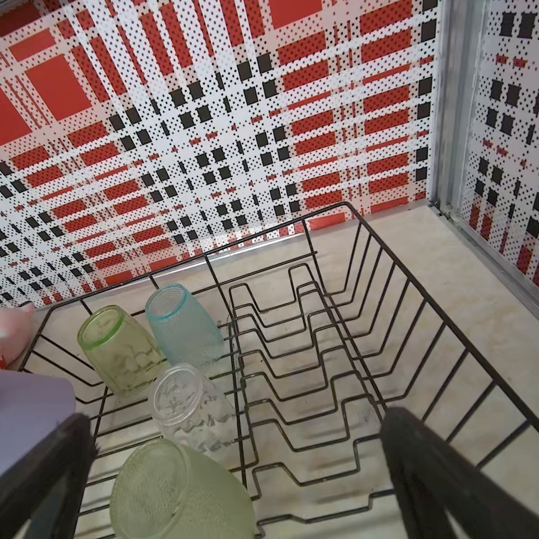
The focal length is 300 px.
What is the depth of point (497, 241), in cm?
46.3
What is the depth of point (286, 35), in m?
0.423
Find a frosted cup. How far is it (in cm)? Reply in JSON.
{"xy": [179, 497], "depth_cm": 18.5}
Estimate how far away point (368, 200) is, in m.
0.567
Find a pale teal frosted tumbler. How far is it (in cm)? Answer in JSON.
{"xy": [185, 330], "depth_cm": 34.9}
